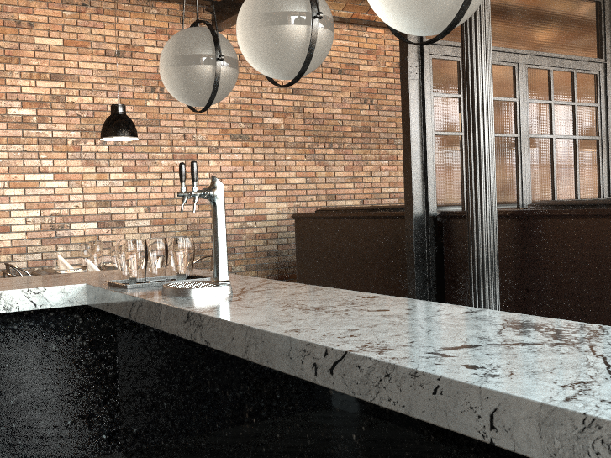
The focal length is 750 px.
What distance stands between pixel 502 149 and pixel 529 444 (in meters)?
5.21

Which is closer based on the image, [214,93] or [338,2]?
[214,93]

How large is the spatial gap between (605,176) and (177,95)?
16.5 ft

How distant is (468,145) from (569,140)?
2147 mm

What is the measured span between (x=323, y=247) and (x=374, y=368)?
18.0 feet

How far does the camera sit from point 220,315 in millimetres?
2358

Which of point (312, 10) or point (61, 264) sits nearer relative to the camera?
point (312, 10)

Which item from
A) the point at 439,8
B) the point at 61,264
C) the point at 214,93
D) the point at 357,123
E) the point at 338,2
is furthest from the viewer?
the point at 357,123

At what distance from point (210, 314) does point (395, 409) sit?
37.5 inches

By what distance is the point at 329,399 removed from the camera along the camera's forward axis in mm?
2157

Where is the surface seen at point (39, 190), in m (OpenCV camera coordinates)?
(-2.66, -0.39, 7.46)

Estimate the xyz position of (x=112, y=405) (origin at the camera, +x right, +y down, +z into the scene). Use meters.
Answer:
(-0.99, 0.90, 3.83)

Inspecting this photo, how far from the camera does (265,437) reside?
2.51 metres

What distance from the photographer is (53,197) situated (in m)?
7.53

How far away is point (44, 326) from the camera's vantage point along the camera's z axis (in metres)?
3.65

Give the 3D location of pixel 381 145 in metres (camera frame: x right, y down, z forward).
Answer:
(0.99, -1.09, 9.72)

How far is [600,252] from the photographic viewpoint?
451 centimetres

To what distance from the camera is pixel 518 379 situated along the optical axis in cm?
140

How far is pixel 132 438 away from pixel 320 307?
5.58 ft

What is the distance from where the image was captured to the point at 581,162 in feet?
22.2

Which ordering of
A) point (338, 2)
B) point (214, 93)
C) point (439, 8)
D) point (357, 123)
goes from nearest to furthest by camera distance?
point (439, 8)
point (214, 93)
point (338, 2)
point (357, 123)

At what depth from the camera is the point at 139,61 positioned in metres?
7.99
